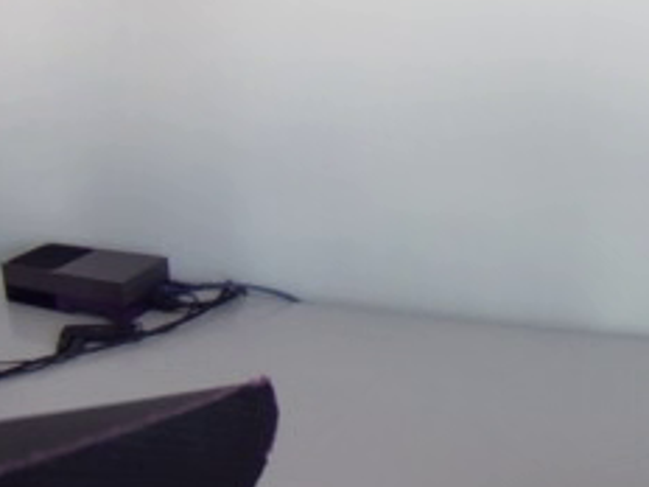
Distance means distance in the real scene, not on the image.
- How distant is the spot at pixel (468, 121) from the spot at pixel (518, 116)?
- 6.2 cm
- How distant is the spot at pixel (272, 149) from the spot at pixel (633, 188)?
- 46.5 cm
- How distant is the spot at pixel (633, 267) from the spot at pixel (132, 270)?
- 64.9 cm
